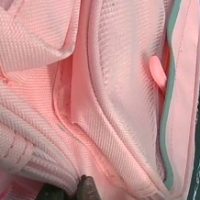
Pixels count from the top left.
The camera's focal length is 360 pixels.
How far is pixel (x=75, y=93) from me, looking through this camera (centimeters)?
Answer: Pixel (x=75, y=93) sits about 15 cm away.
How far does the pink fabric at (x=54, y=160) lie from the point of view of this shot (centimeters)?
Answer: Somewhere near 12 cm.
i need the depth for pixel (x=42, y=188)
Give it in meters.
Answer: 0.12 m, roughly.
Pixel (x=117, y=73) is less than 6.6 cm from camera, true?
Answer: No.
